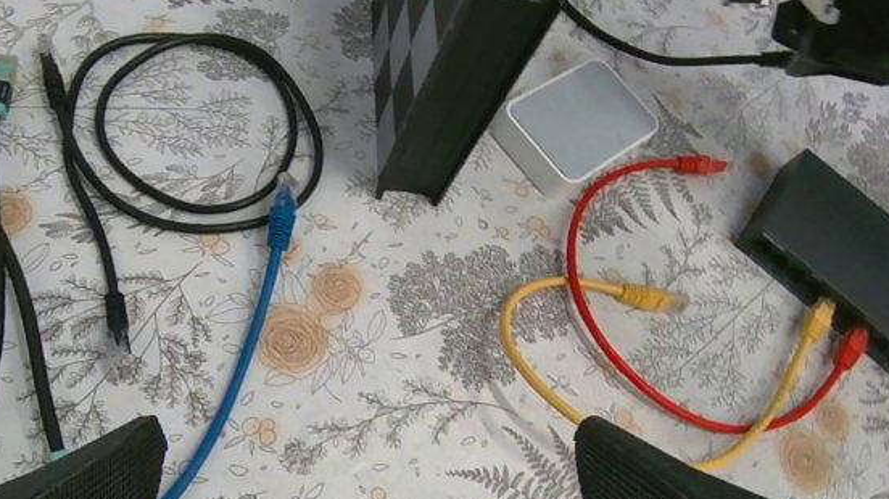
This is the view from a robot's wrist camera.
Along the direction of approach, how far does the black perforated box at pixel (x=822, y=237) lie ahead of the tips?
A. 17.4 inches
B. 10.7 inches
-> B
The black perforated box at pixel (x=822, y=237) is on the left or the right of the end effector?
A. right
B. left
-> A
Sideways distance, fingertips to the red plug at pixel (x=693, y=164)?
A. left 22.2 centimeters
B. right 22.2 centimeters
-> B
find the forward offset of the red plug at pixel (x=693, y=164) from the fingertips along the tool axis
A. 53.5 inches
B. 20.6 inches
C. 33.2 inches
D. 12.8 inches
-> D
